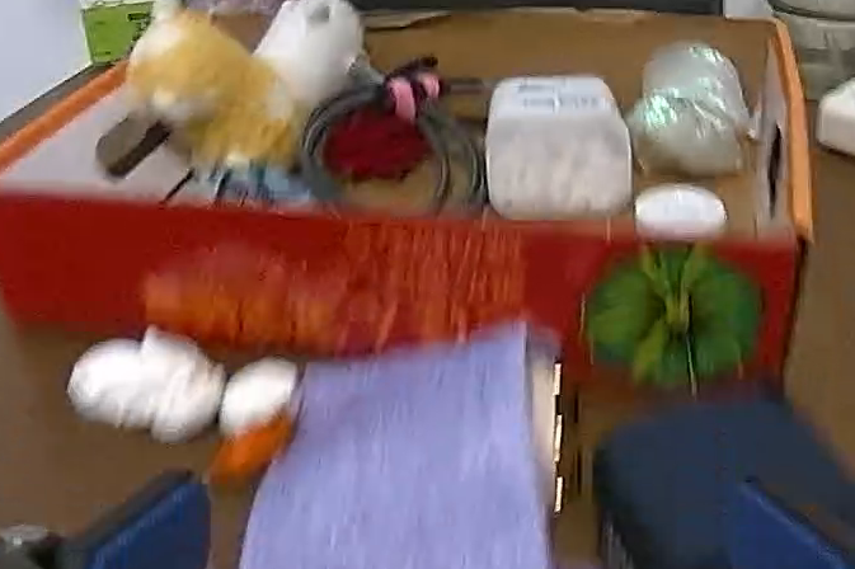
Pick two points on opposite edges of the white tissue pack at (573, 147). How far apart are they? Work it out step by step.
Actual span ≈ 6.5 cm
Edge pixels: (485, 147), (630, 147)
Apparent span = 630 - 485 = 145 px
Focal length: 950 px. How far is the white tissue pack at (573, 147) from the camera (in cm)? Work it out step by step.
Depth = focal length * actual span / apparent span = 950 * 6.5 / 145 = 42.6 cm
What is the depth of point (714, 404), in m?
0.271
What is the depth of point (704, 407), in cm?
27.0
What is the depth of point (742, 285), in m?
0.280
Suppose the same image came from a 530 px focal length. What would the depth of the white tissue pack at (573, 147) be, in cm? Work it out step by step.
Depth = focal length * actual span / apparent span = 530 * 6.5 / 145 = 23.8 cm
